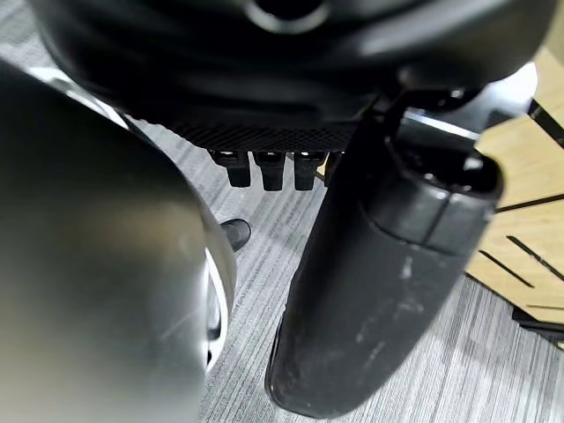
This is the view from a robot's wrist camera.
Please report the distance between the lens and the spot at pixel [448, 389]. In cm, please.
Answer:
75.8 cm.
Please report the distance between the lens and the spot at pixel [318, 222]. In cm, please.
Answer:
6.3 cm.
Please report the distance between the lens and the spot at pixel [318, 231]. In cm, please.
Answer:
6.2 cm.
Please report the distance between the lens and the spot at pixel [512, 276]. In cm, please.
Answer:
69.6 cm.
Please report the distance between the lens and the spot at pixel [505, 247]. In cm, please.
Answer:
60.9 cm.
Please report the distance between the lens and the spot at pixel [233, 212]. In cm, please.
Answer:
62.5 cm.
